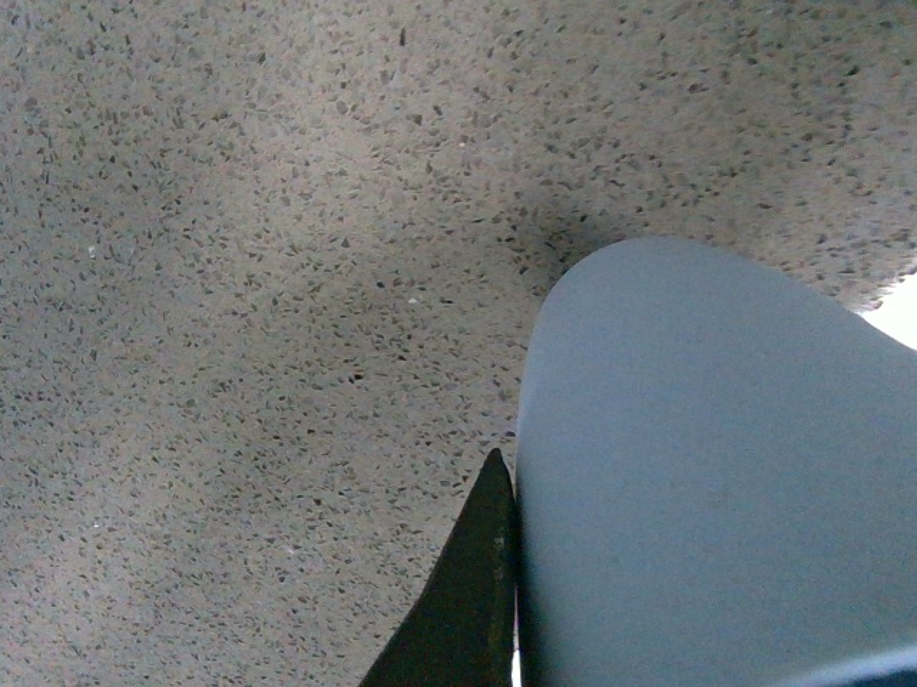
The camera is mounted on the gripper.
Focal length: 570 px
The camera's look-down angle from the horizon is 73°.
